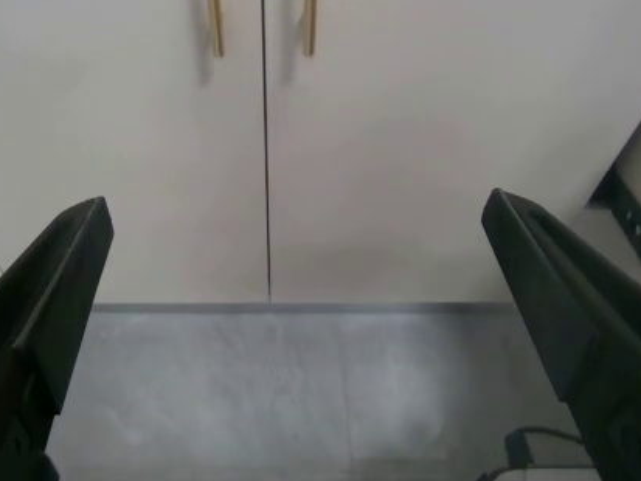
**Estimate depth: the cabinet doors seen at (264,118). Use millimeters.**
526 mm

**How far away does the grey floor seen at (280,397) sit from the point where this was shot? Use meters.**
0.801 m

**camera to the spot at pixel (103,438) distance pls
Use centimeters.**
72.7 cm

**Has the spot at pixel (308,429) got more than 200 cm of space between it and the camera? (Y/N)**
N

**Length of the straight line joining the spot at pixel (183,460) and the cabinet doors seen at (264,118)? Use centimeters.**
51.3 cm

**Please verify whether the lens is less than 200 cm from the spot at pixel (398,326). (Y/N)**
Y

